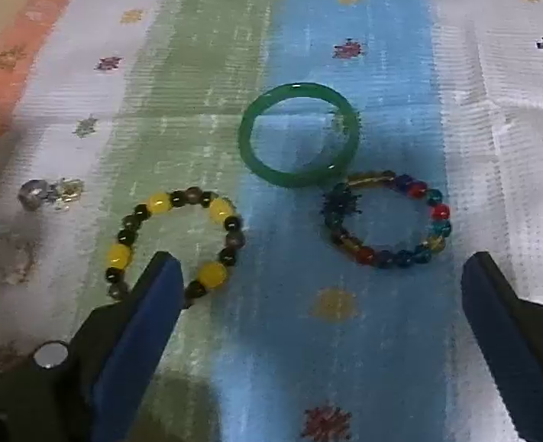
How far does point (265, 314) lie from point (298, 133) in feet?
0.369

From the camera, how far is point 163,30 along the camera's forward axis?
35.7cm

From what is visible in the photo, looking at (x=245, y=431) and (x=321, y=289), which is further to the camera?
(x=321, y=289)

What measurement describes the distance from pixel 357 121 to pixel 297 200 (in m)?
0.063

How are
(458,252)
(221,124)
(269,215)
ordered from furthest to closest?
(221,124), (269,215), (458,252)

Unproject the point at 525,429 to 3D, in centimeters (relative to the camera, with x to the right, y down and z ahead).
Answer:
(4.6, 4.2, 7.3)

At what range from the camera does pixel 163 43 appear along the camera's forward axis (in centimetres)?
34.8

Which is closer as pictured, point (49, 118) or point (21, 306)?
point (21, 306)

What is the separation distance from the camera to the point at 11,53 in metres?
0.394

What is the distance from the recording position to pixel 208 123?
0.301 m

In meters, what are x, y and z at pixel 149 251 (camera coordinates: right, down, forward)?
(-0.071, 0.019, 0.268)

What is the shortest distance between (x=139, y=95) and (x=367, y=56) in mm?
167

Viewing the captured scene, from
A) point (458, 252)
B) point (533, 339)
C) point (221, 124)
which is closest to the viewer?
point (533, 339)

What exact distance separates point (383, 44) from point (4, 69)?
1.149 ft

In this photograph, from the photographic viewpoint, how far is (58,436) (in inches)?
2.49

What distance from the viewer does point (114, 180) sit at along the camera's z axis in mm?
294

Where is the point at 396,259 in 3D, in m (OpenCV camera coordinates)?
(0.063, 0.020, 0.232)

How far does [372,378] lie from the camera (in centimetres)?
20.8

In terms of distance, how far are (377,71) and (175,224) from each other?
0.529ft

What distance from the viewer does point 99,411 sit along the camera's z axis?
75 millimetres

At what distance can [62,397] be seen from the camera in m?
0.075

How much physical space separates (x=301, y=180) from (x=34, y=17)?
0.358 metres

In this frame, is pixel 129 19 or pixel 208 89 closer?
pixel 208 89
